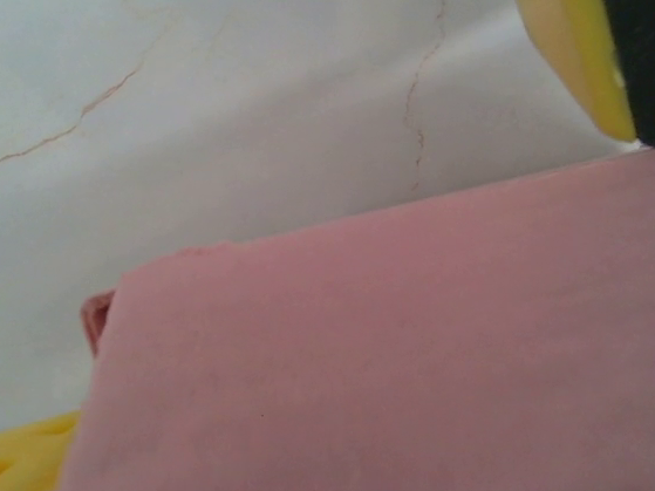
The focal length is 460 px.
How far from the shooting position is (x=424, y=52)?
0.581 feet

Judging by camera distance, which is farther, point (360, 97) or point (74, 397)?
point (360, 97)

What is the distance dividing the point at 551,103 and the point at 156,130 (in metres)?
0.147

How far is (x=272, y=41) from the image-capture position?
17.5 cm

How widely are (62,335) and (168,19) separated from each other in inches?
4.78

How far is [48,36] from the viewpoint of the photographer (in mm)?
171

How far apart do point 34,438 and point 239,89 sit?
132 mm

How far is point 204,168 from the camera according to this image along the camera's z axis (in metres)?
0.163

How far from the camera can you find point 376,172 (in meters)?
0.166

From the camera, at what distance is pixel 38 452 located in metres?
0.071

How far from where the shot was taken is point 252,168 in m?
0.164

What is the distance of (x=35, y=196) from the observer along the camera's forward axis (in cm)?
15.8

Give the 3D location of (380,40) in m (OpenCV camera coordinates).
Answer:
(0.020, -0.078, 0.177)

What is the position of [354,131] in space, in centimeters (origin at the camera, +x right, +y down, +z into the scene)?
(1.0, -4.1, 16.9)

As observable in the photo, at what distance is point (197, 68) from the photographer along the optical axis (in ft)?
0.562

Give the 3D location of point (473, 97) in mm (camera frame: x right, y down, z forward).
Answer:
(55, -55, 174)

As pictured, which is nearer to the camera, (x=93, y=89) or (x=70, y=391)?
(x=70, y=391)

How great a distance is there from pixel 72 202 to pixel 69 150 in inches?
0.76

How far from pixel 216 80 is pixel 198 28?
2.3 cm

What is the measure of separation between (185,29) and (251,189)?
6.9 cm

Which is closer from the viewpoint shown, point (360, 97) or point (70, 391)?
point (70, 391)
